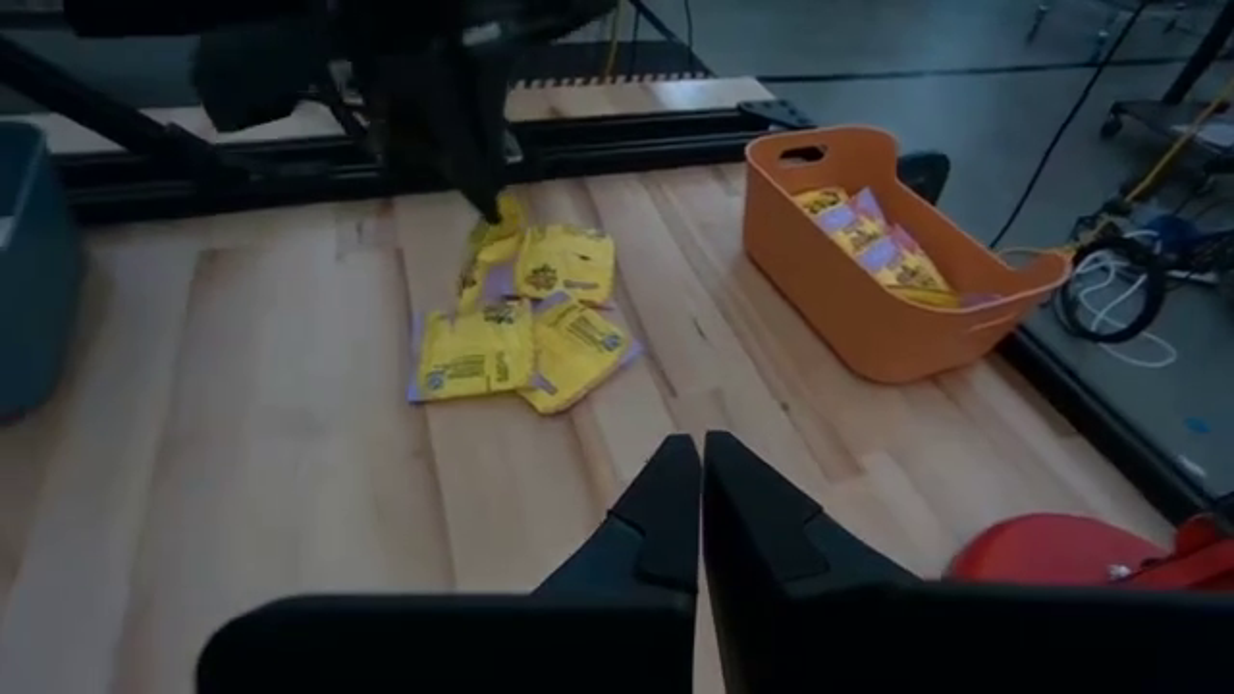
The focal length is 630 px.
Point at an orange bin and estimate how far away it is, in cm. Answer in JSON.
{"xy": [901, 340], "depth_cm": 36.8}
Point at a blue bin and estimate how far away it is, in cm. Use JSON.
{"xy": [41, 243], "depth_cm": 34.7}
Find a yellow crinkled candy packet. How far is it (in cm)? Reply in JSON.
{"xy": [585, 346], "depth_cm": 39.2}
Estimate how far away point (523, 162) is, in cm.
52.8
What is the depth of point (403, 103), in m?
0.269
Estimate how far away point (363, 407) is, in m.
0.358
